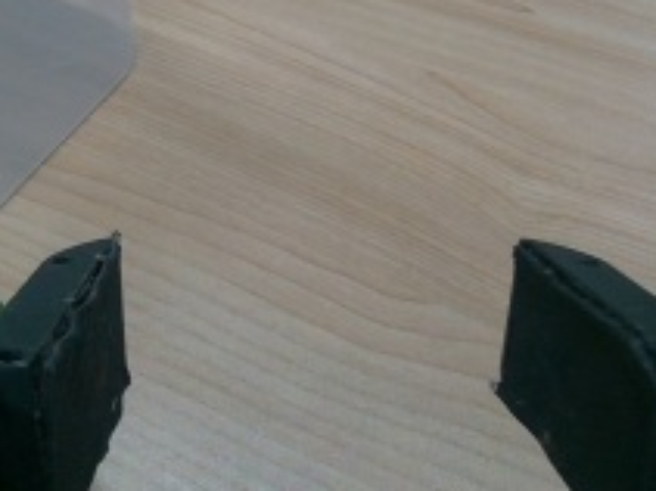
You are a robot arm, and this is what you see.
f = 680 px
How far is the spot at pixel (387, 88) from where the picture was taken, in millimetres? I'd say 252 mm.
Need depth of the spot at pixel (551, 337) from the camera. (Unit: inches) That's 3.7 in.
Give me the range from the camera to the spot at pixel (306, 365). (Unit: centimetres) It's about 18.4 cm away.
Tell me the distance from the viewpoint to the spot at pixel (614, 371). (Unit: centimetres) Around 8.0 cm.
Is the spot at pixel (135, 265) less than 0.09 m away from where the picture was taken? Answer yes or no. no
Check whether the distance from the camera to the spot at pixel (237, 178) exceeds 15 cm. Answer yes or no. yes
